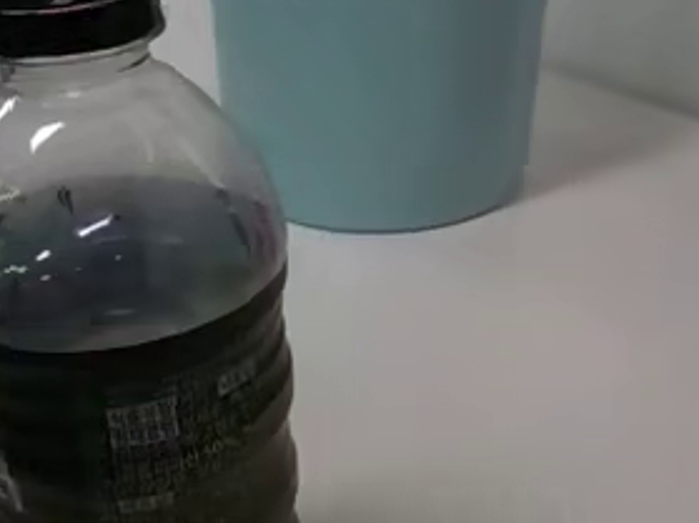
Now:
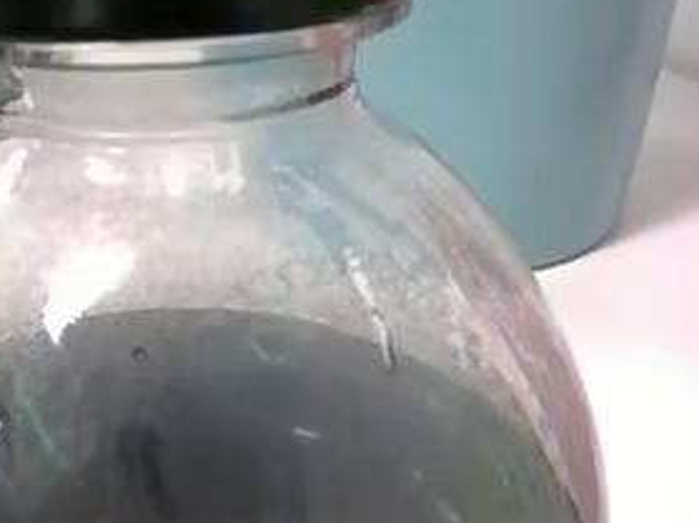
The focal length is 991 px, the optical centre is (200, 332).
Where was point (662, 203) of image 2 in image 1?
[554, 177]
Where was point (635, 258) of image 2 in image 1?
[524, 215]
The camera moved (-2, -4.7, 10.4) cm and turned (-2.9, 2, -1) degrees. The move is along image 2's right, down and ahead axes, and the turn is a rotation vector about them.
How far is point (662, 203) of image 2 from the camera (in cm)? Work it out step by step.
Match in image 1: (554, 177)
Lens distortion: small
With the camera's turn undone = (554, 177) rotated by (2.9, -2, 1) degrees = (522, 133)
Disparity in x = 522 - 662 = -140 px
Pixels from centre = 522 - 200 = 322 px
Depth = (focal length · move right - pixels from centre · move ahead) / disparity = (991 · (-2) - 322 · 10.4) / (-140) = (-1982 - 3348.8) / (-140) = -5330.8 / (-140) = 38.1 cm
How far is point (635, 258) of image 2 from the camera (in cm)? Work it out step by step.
Match in image 1: (524, 215)
Lens distortion: small
With the camera's turn undone = (524, 215) rotated by (2.9, -2, 1) degrees = (491, 171)
Disparity in x = 491 - 635 = -144 px
Pixels from centre = 491 - 200 = 291 px
Depth = (focal length · move right - pixels from centre · move ahead) / disparity = (991 · (-2) - 291 · 10.4) / (-144) = (-1982 - 3026.4) / (-144) = -5008.4 / (-144) = 34.8 cm
